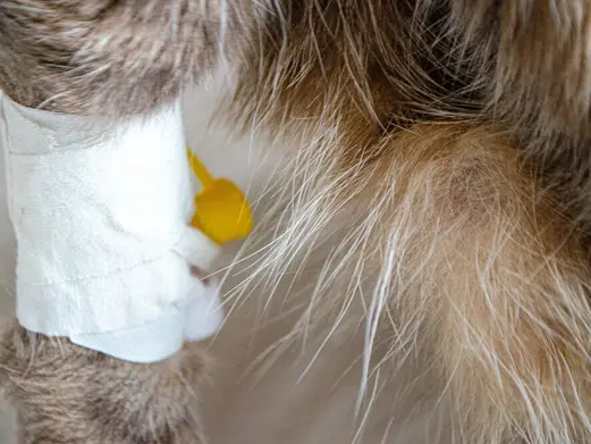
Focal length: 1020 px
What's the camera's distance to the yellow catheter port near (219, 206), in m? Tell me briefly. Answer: Somewhere near 0.211 metres.
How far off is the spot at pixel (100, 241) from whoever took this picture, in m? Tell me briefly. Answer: Looks like 0.184 metres.
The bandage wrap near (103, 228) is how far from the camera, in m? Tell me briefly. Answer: Its depth is about 0.183 metres.
